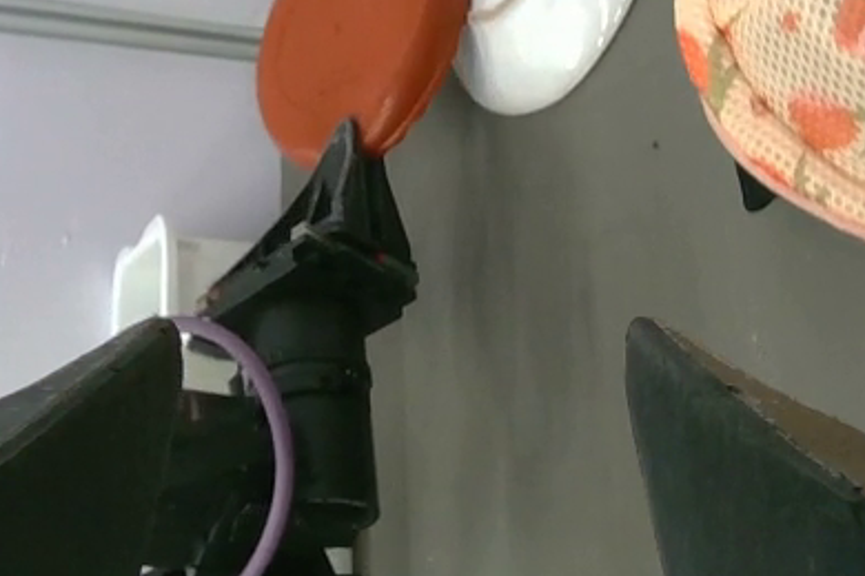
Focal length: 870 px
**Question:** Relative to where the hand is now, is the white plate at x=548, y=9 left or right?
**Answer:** Confirmed: right.

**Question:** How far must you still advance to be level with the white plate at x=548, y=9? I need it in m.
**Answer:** Around 0.264 metres forward.

